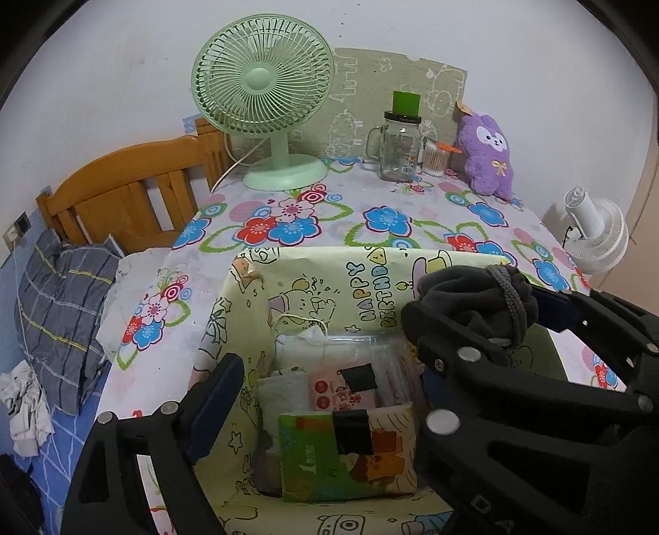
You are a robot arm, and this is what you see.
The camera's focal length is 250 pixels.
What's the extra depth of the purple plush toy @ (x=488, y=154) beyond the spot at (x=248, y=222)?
6.1 centimeters
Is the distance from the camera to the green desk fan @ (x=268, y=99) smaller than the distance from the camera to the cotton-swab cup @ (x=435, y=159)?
yes
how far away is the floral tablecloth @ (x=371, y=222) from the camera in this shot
36.0 centimeters
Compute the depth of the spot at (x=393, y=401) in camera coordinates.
14.1 centimeters
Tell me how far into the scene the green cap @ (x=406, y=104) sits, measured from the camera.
36.0 centimeters
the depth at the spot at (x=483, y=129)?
42.0 centimeters
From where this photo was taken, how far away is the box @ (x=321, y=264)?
15.8 centimeters
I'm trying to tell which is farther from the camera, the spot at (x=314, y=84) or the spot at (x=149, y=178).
the spot at (x=149, y=178)
